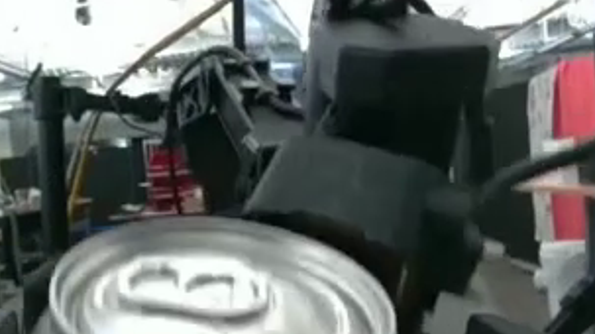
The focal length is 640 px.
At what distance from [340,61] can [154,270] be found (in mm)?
136

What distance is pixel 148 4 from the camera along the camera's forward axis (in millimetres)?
5032

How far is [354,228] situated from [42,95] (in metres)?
1.026

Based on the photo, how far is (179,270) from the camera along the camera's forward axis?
0.349ft

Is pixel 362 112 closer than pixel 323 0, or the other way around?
pixel 362 112

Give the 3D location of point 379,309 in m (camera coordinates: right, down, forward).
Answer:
(0.013, 0.023, 0.106)

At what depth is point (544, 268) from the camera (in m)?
3.479

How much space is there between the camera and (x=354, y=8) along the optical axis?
26.0 cm

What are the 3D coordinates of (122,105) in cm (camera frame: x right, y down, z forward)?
(-32.0, -11.3, 114.0)

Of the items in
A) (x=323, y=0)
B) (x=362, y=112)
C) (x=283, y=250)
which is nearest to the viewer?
(x=283, y=250)

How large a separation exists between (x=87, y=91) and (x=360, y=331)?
42.73 inches

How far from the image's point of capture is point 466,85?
0.235 m

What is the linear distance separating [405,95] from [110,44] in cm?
514.6

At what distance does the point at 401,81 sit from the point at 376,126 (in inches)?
0.68

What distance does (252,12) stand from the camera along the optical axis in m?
0.930

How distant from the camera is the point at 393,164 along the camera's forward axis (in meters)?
0.183

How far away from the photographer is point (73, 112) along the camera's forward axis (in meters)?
1.089

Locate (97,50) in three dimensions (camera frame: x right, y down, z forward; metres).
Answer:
(-1.615, -0.943, 5.025)

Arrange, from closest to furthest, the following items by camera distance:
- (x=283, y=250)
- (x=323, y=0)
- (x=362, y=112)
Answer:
(x=283, y=250), (x=362, y=112), (x=323, y=0)

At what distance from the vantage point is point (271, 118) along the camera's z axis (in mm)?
411

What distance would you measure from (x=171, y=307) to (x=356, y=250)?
0.081 meters

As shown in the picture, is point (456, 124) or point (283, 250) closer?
point (283, 250)
